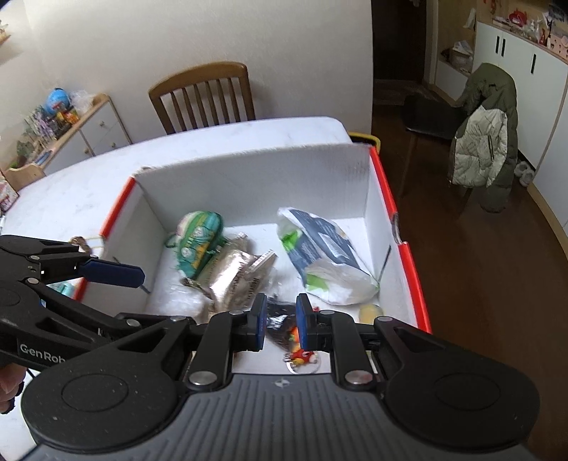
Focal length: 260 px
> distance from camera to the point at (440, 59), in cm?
188.8
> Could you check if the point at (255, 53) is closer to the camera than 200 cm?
yes
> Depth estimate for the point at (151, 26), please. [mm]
773
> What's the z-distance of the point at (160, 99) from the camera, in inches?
37.7
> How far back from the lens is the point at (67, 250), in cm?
16.2
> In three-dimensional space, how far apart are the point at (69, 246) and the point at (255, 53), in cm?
111.3
